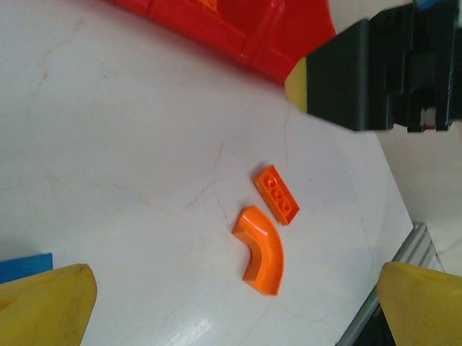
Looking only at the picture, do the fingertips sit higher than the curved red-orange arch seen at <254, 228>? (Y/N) N
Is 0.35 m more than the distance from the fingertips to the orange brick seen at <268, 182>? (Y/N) Y
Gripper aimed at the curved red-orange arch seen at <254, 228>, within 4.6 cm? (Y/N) N
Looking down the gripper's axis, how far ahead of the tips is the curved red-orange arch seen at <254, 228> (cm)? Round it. 16
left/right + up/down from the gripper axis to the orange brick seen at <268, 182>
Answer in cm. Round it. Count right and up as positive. [4, -7]
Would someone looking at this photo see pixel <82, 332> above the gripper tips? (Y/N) N
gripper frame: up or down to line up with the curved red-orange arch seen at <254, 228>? down
